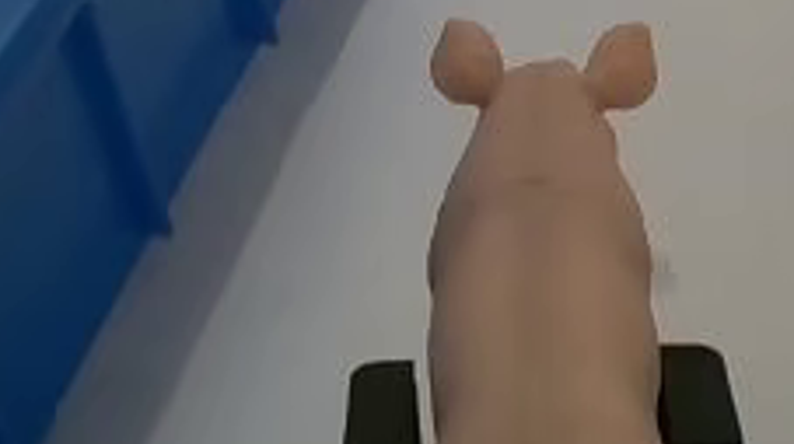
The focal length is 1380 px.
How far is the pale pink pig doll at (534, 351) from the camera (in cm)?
15.8
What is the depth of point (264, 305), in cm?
22.6
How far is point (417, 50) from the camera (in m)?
0.267
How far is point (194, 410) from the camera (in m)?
0.213
